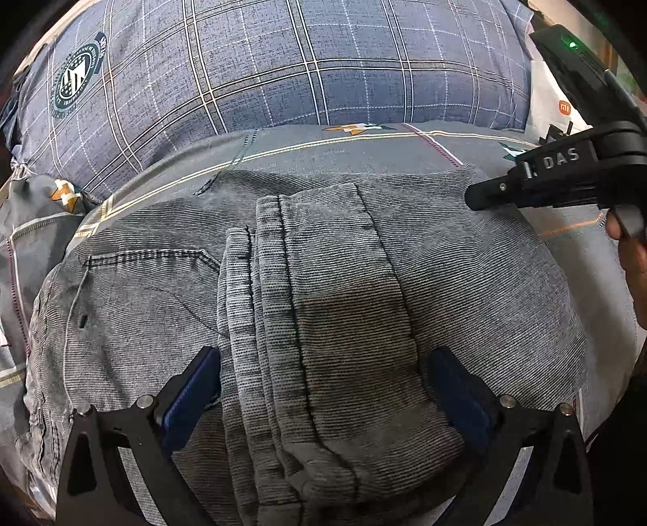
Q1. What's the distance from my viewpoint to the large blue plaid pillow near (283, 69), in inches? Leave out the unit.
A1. 10.0

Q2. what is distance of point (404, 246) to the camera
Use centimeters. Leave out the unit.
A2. 11.7

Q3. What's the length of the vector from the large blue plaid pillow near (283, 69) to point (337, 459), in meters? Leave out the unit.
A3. 0.400

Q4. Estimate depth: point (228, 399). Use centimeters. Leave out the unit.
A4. 8.8

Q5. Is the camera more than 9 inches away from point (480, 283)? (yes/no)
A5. no

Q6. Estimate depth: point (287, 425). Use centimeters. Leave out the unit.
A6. 7.7

